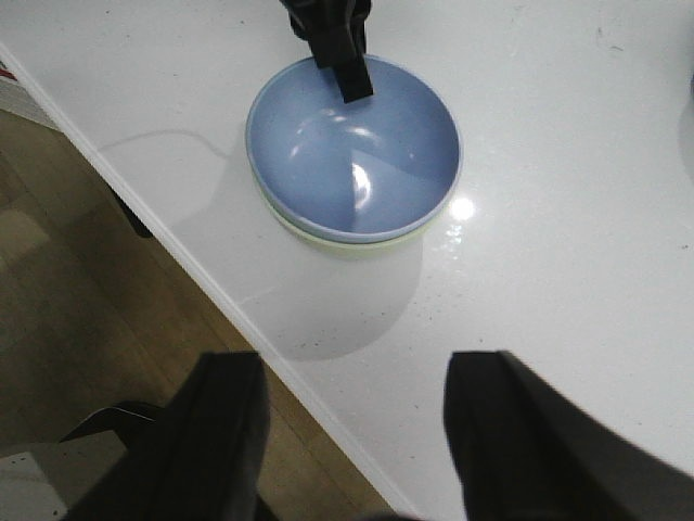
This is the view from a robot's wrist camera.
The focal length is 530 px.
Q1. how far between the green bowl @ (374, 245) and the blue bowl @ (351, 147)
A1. approximately 100 mm

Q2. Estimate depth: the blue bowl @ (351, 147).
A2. approximately 388 mm

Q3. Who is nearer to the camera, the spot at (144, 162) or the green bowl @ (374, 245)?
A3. the green bowl @ (374, 245)

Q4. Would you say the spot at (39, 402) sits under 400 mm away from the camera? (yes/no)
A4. no

